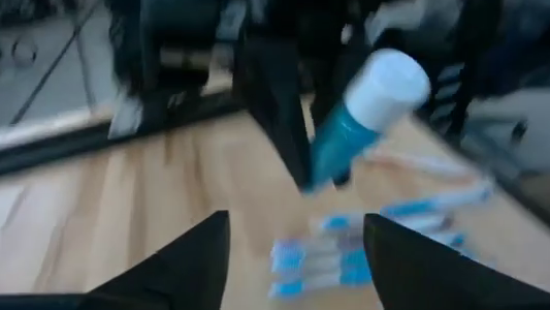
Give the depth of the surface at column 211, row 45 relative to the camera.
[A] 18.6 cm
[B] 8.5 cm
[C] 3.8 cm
[A] 18.6 cm
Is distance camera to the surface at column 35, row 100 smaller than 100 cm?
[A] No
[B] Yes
[A] No
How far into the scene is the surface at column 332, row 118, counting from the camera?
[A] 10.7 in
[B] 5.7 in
[B] 5.7 in
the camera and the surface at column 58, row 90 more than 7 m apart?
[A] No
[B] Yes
[A] No
